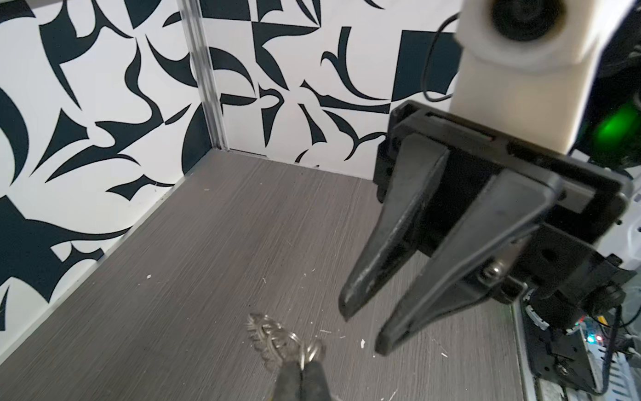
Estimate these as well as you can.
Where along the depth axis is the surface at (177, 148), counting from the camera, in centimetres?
75.4
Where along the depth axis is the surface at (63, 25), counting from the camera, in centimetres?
46.2
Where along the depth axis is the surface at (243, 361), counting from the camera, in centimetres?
43.4
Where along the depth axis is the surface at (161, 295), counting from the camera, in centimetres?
50.8
